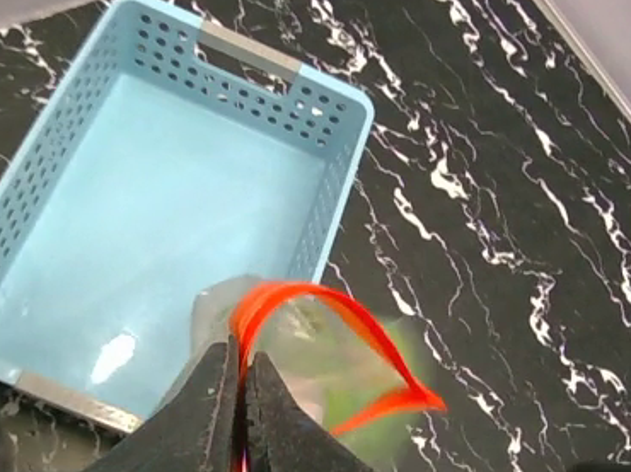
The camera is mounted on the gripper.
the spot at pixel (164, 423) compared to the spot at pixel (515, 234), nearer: the spot at pixel (164, 423)
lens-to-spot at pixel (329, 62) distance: 24.7 in
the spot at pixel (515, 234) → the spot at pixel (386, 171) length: 5.1 in
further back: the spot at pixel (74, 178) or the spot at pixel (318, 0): the spot at pixel (318, 0)
